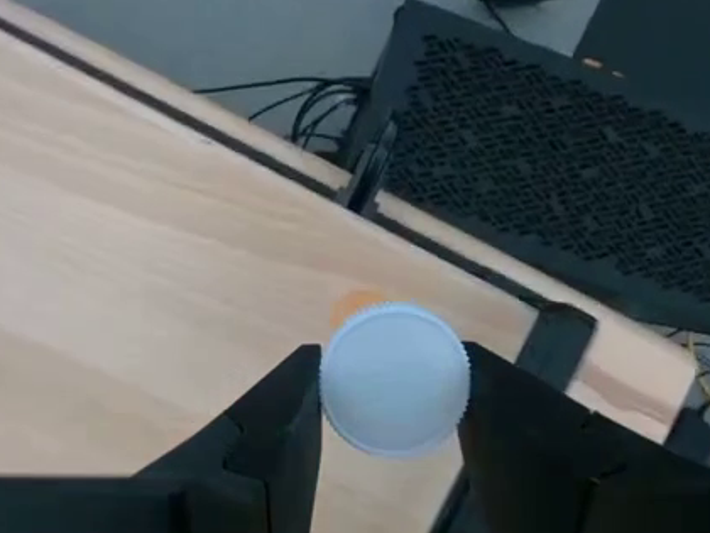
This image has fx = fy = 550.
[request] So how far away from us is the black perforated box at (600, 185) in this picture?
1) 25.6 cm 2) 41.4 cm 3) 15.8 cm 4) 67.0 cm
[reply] 4
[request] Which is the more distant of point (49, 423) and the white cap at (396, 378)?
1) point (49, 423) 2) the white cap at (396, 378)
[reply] 1
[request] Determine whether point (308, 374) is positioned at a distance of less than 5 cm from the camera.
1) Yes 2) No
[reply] 2
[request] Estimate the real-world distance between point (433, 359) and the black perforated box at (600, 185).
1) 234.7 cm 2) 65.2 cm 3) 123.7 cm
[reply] 2
